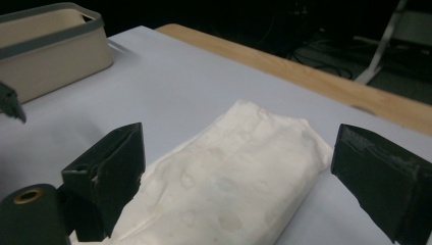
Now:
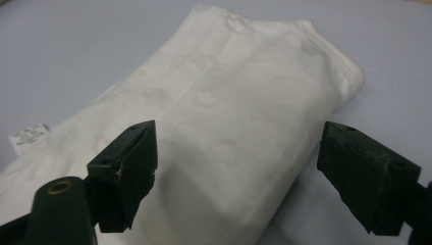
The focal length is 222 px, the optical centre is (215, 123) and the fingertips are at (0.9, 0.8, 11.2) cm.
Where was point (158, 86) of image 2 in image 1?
[217, 146]
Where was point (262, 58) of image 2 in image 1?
[280, 138]
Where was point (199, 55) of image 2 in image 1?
[241, 131]
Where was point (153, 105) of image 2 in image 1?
[215, 157]
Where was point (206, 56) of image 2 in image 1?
[245, 132]
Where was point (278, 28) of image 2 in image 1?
[289, 121]
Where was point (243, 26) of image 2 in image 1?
[267, 116]
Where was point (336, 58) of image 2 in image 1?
[321, 143]
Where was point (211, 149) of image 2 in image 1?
[253, 185]
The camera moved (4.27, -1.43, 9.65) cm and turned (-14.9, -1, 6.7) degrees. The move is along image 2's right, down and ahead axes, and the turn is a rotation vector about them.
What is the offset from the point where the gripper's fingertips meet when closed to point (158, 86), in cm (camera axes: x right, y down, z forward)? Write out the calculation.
Match in image 1: (217, 146)
Lens distortion: small
Corrected for the turn = (217, 146) rotated by (14.9, 1, -6.7) degrees = (220, 87)
Parallax in x = 220 - 158 = 62 px
Pixels from centre = 220 - 215 = 5 px
Depth = (focal length · move right - pixels from centre · move ahead) / parallax = (222 · 4.27 - 5 · 9.65) / 62 = (947.94 - 48.25) / 62 = 899.69 / 62 = 14.5 cm
Right of the camera = (x - centre x) · depth / focal length = (158 - 215) · 14.5 / 222 = -3.7 cm
Down from the camera = (y - centre y) · depth / focal length = (86 - 123) · 14.5 / 222 = -2.4 cm
From the fingertips = (right, down, depth) - fingertips = (-3.7, -2.4, 14.5) - (0.9, 0.8, 11.2) = (-4.6, -3.2, 3.3) cm
Between the fingers? no
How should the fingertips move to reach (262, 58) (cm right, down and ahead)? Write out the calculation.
Match in image 1: (280, 138)
Lens distortion: small
Corrected for the turn = (280, 138) rotated by (14.9, 1, -6.7) degrees = (284, 72)
Parallax in x = 284 - 262 = 22 px
Pixels from centre = 284 - 215 = 69 px
Depth = (focal length · move right - pixels from centre · move ahead) / parallax = (222 · 4.27 - 69 · 9.65) / 22 = (947.94 - 665.85) / 22 = 282.09 / 22 = 12.8 cm
Right of the camera = (x - centre x) · depth / focal length = (262 - 215) · 12.8 / 222 = 2.7 cm
Down from the camera = (y - centre y) · depth / focal length = (58 - 123) · 12.8 / 222 = -3.7 cm
From the fingertips = (right, down, depth) - fingertips = (2.7, -3.7, 12.8) - (0.9, 0.8, 11.2) = (1.8, -4.5, 1.6) cm
Between the fingers? no
